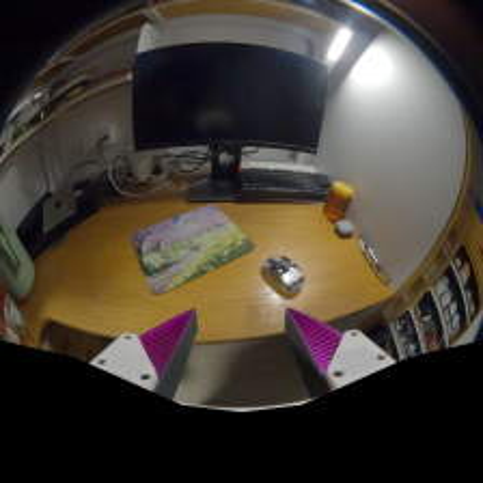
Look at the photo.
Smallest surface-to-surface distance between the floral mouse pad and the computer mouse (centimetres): 5.7
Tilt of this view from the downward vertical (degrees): 45
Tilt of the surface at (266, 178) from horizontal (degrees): 15
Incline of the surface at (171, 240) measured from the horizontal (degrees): 1
